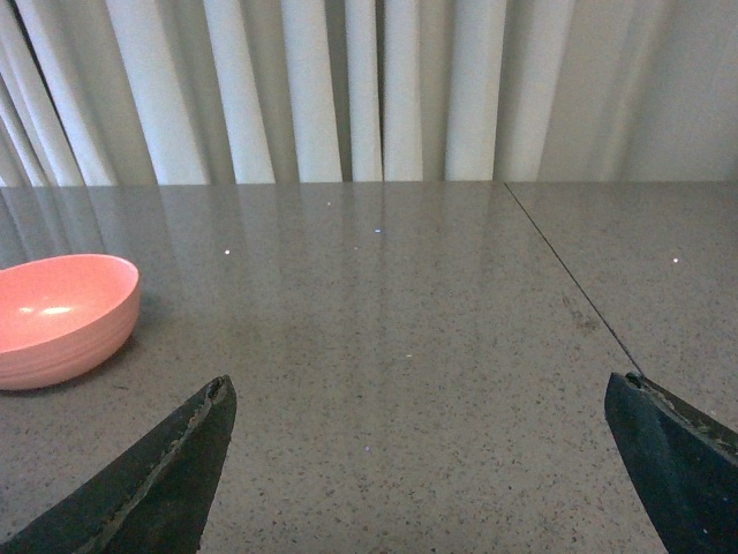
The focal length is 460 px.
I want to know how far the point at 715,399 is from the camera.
30.9cm
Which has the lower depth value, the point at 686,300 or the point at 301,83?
the point at 686,300
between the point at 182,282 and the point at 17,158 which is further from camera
the point at 17,158
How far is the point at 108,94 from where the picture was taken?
69.2cm
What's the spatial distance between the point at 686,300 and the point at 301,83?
54.7cm
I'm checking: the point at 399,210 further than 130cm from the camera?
no
